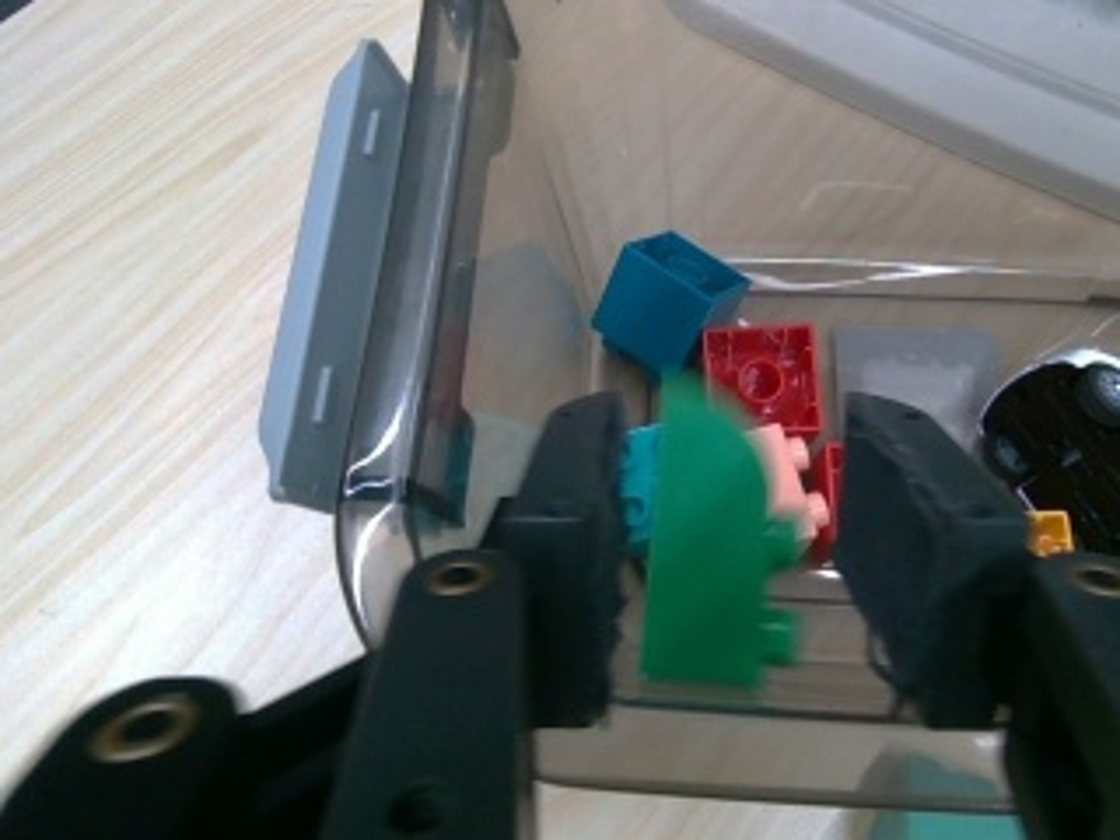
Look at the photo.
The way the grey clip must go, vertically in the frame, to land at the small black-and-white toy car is down.
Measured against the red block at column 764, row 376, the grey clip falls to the left in the image.
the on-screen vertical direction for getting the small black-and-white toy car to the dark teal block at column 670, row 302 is up
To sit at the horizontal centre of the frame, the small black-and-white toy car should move left.
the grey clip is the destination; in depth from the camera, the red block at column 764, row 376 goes closer
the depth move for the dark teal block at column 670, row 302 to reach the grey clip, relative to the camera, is closer
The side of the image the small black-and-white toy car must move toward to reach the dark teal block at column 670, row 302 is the left.
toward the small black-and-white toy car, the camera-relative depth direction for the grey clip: farther
